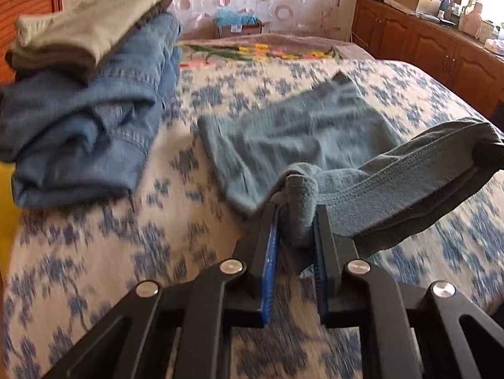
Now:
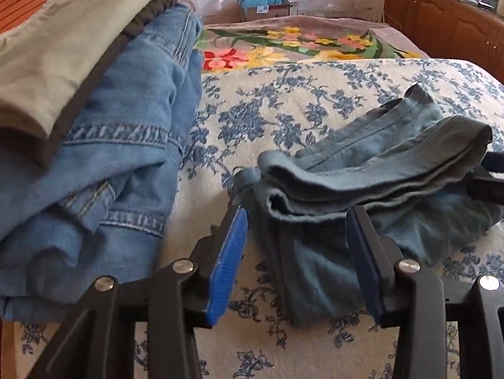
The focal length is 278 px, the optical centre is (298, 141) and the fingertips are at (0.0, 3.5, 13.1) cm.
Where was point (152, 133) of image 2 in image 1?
[150, 80]
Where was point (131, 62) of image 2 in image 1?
[139, 41]
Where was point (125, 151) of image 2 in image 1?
[134, 85]
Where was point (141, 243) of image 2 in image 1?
[132, 150]
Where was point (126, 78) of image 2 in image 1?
[135, 49]
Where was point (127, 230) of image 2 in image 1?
[125, 142]
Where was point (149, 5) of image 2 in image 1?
[151, 9]
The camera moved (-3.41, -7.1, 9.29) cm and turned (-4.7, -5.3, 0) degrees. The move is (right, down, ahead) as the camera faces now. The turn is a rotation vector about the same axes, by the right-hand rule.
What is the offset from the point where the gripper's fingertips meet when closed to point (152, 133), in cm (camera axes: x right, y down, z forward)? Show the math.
Same point in image 1: (150, 80)
Lens distortion: too large to triangulate
Estimated depth: about 13.9 cm
Right of the camera: about -8.1 cm
Down from the camera: about -0.4 cm
From the fingertips = (right, down, depth) - fingertips = (-8.1, -0.4, 13.9) - (0.0, 3.5, 13.1) = (-8.1, -3.9, 0.8) cm
Between the fingers? no
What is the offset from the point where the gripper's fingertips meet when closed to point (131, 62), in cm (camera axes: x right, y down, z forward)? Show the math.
Same point in image 1: (139, 41)
Lens distortion: too large to triangulate
Estimated depth: about 14.6 cm
Right of the camera: about -10.4 cm
Down from the camera: about -4.9 cm
From the fingertips = (right, down, depth) - fingertips = (-10.4, -4.9, 14.6) - (0.0, 3.5, 13.1) = (-10.4, -8.4, 1.5) cm
Between the fingers? no
